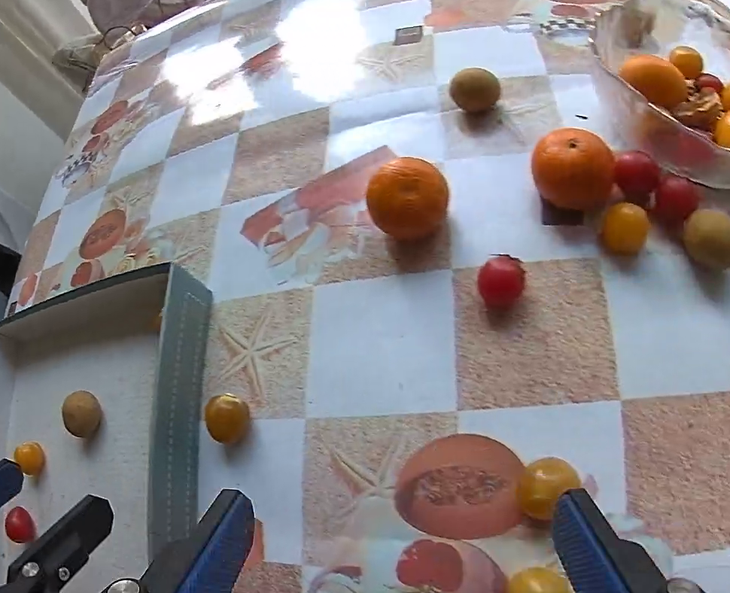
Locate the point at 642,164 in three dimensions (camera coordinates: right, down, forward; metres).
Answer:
(0.121, -0.065, 0.175)

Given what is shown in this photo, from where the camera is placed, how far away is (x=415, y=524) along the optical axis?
0.529 feet

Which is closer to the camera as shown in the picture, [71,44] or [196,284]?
[196,284]

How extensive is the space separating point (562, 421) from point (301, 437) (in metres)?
0.11

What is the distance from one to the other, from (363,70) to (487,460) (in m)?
0.25

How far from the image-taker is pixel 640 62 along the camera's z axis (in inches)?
7.14

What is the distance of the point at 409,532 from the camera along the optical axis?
161 mm

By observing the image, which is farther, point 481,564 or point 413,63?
point 413,63

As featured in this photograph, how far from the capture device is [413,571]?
15.3 cm

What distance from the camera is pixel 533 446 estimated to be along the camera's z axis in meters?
0.16

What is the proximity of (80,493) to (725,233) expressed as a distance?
0.35m

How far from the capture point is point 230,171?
0.28 meters

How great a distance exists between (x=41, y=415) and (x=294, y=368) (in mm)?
201

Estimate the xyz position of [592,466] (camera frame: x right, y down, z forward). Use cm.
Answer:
(8.5, 6.2, 14.9)

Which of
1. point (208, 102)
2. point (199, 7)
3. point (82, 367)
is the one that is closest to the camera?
point (82, 367)

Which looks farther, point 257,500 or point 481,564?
point 257,500

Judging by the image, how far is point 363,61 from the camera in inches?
11.31

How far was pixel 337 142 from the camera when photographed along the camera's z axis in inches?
10.17

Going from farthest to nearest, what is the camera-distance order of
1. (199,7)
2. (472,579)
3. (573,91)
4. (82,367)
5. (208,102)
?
(199,7), (208,102), (82,367), (573,91), (472,579)

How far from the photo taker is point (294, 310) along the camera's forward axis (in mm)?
219

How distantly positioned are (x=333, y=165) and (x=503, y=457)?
17.6 cm

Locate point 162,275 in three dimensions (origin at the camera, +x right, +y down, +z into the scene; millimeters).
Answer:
(-104, -14, 223)

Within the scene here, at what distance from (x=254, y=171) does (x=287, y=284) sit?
0.289 ft
